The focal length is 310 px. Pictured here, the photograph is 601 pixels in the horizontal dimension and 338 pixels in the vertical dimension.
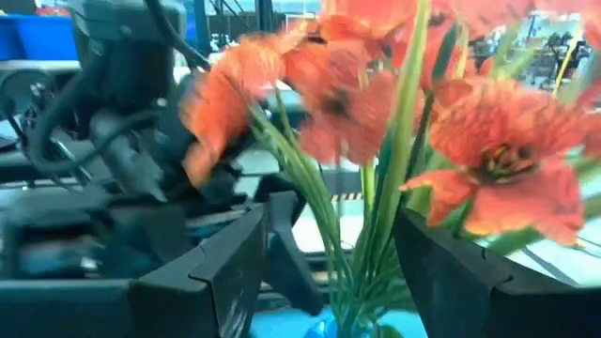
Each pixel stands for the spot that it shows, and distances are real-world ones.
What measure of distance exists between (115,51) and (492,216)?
20.2cm

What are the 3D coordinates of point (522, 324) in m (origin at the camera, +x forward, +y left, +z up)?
(0.052, -0.038, -0.027)

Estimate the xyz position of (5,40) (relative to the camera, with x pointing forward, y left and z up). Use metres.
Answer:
(1.355, 1.349, 0.582)

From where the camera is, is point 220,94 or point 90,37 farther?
point 90,37

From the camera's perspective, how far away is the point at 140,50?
17.5 centimetres

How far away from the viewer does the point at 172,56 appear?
185mm

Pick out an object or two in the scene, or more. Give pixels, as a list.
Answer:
- green stems (370,253)

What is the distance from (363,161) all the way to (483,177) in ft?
0.127

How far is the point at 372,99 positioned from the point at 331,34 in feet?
0.089

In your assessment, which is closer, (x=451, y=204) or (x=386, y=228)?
(x=451, y=204)

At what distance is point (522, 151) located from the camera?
0.086 meters

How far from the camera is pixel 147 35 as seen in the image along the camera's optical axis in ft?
0.566

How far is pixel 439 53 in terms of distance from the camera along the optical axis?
96mm

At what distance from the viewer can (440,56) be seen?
0.096 m

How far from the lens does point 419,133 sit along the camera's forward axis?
0.101m

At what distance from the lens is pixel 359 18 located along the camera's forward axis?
102 millimetres

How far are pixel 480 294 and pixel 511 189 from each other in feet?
0.126
